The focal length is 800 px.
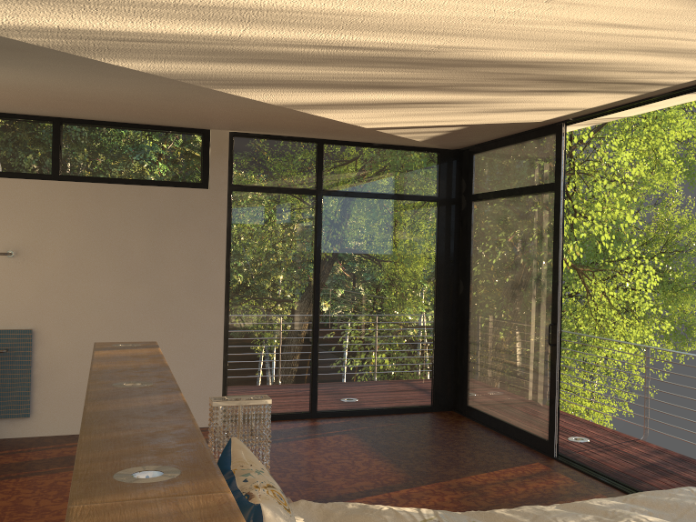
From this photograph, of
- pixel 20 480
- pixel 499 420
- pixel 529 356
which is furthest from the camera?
pixel 499 420

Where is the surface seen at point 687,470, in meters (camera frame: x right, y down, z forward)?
(2.37, 1.48, 5.42)

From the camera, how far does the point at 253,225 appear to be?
7085 mm

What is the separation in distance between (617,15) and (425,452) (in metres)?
4.26

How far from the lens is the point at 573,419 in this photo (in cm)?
716

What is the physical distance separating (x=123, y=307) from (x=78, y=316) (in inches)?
13.0

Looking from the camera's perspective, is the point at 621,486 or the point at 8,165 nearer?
the point at 621,486

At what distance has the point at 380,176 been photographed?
7387mm

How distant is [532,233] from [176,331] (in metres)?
3.01

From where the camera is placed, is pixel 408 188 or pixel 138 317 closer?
pixel 138 317

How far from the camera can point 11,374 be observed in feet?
21.3

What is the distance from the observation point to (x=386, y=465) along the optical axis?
566cm

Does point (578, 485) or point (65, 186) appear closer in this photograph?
point (578, 485)

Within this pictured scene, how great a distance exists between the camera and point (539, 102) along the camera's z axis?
4435 millimetres

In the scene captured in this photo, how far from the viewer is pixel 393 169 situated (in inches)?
292

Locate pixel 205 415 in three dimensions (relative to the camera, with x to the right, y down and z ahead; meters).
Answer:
(-1.17, 1.28, 6.89)

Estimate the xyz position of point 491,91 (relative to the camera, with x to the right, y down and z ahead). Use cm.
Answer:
(69, -81, 379)

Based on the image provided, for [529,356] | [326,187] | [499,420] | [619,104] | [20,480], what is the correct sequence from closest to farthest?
[619,104]
[20,480]
[529,356]
[499,420]
[326,187]

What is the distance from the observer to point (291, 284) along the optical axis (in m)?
7.18

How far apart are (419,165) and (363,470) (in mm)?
3098

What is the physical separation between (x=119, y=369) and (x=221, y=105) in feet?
4.22

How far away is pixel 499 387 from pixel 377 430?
1089 millimetres

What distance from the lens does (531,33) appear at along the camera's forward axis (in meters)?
2.51
